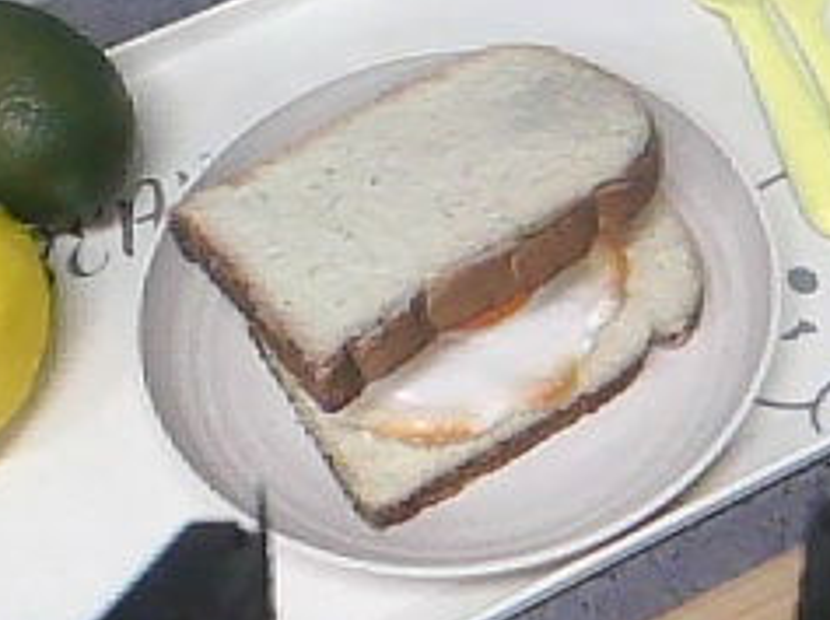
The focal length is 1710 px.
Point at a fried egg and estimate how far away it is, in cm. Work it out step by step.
Pixel: (502, 366)
Endpoints: (393, 436), (626, 294)
Apparent span = √((626 - 393)² + (436 - 294)²) = 273 px
Physical span ≈ 8.3 cm
Distance = focal length × physical span / apparent span = 1710 × 8.3 / 273 = 52.0 cm
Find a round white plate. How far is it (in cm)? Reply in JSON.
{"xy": [635, 453], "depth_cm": 51.0}
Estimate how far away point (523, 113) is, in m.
0.535
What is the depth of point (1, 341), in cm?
50.1
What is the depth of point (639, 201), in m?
0.513
